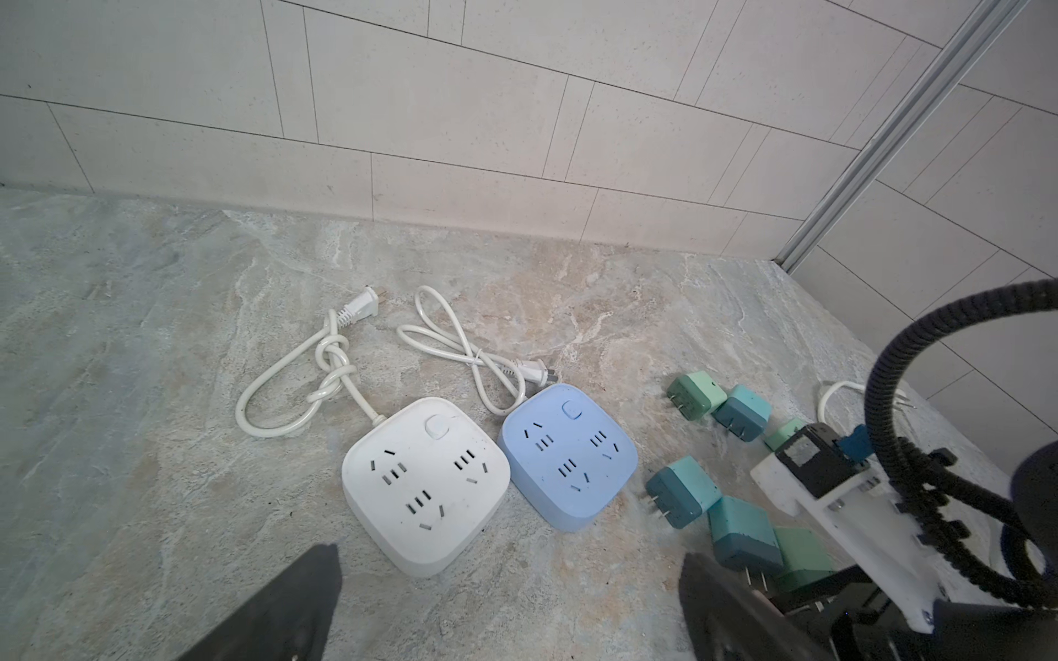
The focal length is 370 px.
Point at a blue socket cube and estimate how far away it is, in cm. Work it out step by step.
Position in the image: (568, 458)
Endpoints: (524, 495), (606, 413)
Size in pixels = √((606 - 524)² + (495 - 413)²) = 116 px
Actual size ≈ 9.9 cm
Depth = focal length · actual size / size in pixels = 370 · 9.9 / 116 = 31.6 cm
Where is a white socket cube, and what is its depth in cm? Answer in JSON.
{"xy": [425, 480], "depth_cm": 25.1}
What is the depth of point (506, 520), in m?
0.277
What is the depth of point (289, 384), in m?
0.308
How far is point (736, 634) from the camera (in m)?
0.072
